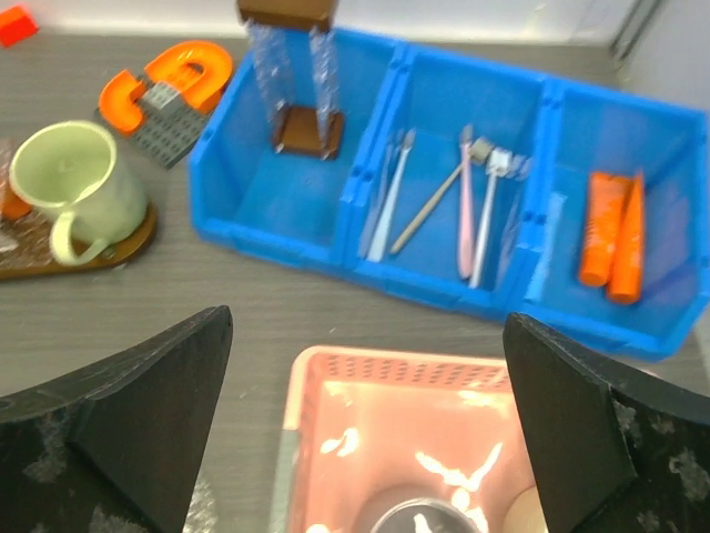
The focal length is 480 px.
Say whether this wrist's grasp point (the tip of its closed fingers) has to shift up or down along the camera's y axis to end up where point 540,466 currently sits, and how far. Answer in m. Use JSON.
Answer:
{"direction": "down", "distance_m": 0.032}

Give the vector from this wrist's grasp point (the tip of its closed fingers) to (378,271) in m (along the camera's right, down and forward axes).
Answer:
(0.020, -0.013, 0.294)

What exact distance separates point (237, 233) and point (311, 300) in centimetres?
9.8

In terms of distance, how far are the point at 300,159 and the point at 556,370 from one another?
48.8 centimetres

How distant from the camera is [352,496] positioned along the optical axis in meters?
0.410

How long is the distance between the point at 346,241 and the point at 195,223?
14.8 centimetres

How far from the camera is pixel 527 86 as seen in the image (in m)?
0.475

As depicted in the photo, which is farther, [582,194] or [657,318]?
[582,194]

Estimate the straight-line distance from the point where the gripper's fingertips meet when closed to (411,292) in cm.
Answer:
31.1

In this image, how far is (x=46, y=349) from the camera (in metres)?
0.468

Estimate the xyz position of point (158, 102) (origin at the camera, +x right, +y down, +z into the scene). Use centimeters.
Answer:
(-22.8, -19.0, 56.2)

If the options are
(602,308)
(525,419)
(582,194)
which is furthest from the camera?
(582,194)

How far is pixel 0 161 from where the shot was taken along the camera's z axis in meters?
0.430

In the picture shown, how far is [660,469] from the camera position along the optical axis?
67 millimetres

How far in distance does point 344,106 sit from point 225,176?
0.581 feet

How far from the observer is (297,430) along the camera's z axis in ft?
1.171

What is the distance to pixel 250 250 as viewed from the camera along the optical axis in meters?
0.479

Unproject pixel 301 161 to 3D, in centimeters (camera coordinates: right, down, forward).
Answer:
(-6.2, -12.1, 55.7)

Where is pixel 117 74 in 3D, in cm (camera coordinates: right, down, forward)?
(-30.3, -24.4, 61.9)

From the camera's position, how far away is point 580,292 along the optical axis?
1.609 feet

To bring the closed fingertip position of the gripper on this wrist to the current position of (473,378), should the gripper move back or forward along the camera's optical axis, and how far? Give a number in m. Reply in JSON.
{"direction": "forward", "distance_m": 0.261}

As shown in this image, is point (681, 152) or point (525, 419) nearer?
point (525, 419)

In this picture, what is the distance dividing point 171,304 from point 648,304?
1.535 feet

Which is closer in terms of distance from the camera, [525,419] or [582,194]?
[525,419]

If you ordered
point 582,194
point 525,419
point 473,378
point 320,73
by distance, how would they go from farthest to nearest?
point 582,194, point 320,73, point 473,378, point 525,419

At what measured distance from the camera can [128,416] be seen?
0.092 metres

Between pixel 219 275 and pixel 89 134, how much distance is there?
175mm
